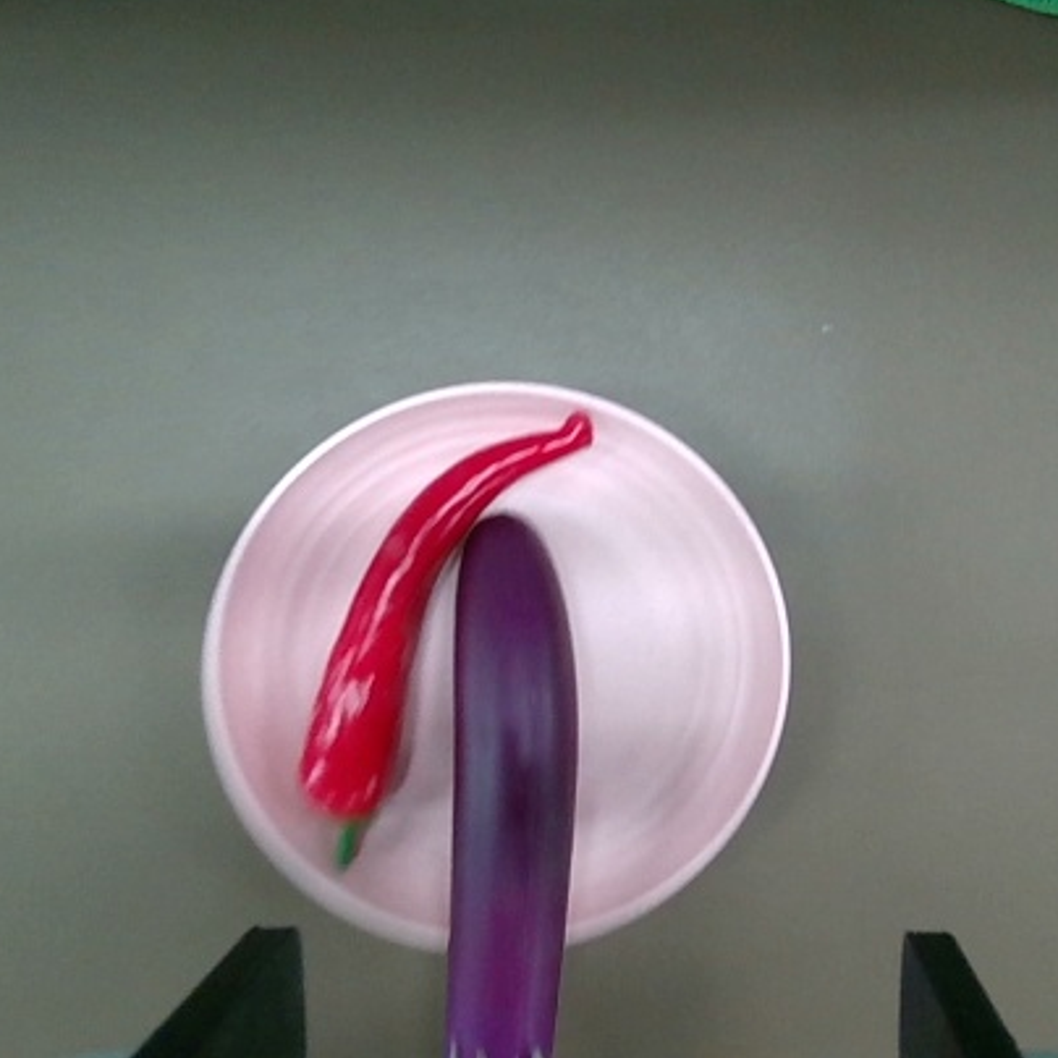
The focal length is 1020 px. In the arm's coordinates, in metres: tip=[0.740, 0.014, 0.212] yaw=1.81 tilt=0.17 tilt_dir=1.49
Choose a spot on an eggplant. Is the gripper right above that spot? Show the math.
Eggplant: at (514, 661)
Going straight down, the gripper lands at: (555, 692)
Offset right in the image ≈ -0.012 m
Offset up in the image ≈ 0.010 m
Image right, in the arm's axes = (cos(yaw), sin(yaw)) = (cos(1.81), sin(1.81)) = (-0.237, 0.972)
Image up, in the arm's axes = (-sin(yaw), cos(yaw)) = (-0.972, -0.237)
Move = offset right × image right + offset up × image up = -0.012 × (-0.237, 0.972) + 0.010 × (-0.972, -0.237) = (-0.007, -0.014) m
Target = tip + move = (0.740, 0.014) + (-0.007, -0.014) = (0.733, 0.000) m
Length of the move = √((-0.007)² + (-0.014)²) = 0.016 m
Lined up (within 0.02 m)? 0.016 < 0.02, so yes
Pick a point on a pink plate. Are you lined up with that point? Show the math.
Pink plate: at (666, 569)
Going straight down, the gripper lands at: (555, 692)
Offset right in the image ≈ 0.045 m
Offset up in the image ≈ 0.031 m
Image right, in the arm's axes = (cos(yaw), sin(yaw)) = (cos(1.81), sin(1.81)) = (-0.237, 0.972)
Image up, in the arm's axes = (-sin(yaw), cos(yaw)) = (-0.972, -0.237)
Move = offset right × image right + offset up × image up = 0.045 × (-0.237, 0.972) + 0.031 × (-0.972, -0.237) = (-0.041, 0.036) m
Target = tip + move = (0.740, 0.014) + (-0.041, 0.036) = (0.699, 0.050) m
Length of the move = √((-0.041)² + 0.036²) = 0.055 m
Lined up (within 0.02 m)? 0.055 ≥ 0.02, so no
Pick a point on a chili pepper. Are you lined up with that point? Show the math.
Chili pepper: at (357, 721)
Going straight down, the gripper lands at: (555, 692)
Offset right in the image ≈ -0.066 m
Offset up in the image ≈ -0.013 m
Image right, in the arm's axes = (cos(yaw), sin(yaw)) = (cos(1.81), sin(1.81)) = (-0.237, 0.972)
Image up, in the arm's axes = (-sin(yaw), cos(yaw)) = (-0.972, -0.237)
Move = offset right × image right + offset up × image up = -0.066 × (-0.237, 0.972) + (-0.013) × (-0.972, -0.237) = (0.028, -0.061) m
Target = tip + move = (0.740, 0.014) + (0.028, -0.061) = (0.768, -0.047) m
Length of the move = √(0.028² + (-0.061)²) = 0.067 m
Lined up (within 0.02 m)? 0.067 ≥ 0.02, so no
